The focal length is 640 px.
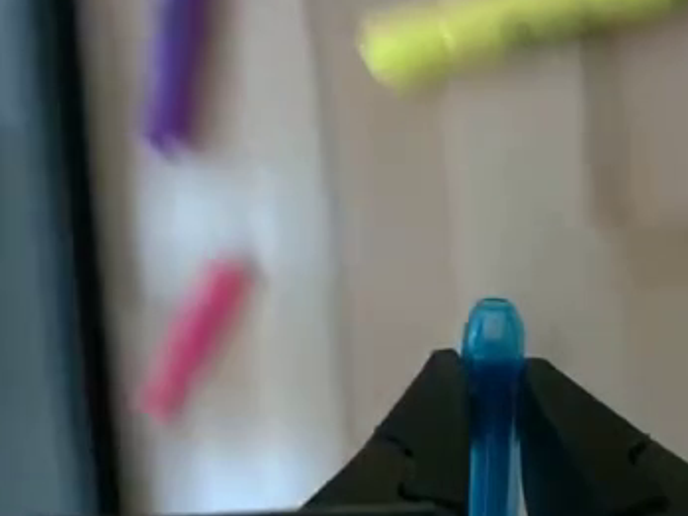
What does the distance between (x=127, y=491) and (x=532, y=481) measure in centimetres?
27.9

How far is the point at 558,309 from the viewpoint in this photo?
0.593 feet

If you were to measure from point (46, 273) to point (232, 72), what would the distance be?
138 millimetres

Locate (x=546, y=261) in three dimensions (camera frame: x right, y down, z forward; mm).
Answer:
(60, 1, 182)

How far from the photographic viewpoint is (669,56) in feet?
0.518

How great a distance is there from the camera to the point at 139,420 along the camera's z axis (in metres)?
0.310

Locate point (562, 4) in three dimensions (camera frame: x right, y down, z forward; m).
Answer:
(0.056, -0.066, 0.160)

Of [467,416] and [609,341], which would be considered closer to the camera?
[467,416]

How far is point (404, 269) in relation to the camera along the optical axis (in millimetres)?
214

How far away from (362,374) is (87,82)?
0.194 m

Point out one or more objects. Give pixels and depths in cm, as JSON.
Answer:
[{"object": "blue marker", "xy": [493, 430], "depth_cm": 9.6}]

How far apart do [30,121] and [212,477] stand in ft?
0.604

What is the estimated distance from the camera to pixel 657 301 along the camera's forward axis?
16.3cm

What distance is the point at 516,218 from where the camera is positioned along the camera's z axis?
7.38 inches

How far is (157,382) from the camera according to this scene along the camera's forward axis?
30.0 centimetres

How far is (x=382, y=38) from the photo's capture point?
0.198m

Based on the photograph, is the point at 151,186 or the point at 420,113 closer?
the point at 420,113

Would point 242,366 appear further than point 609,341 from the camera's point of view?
Yes
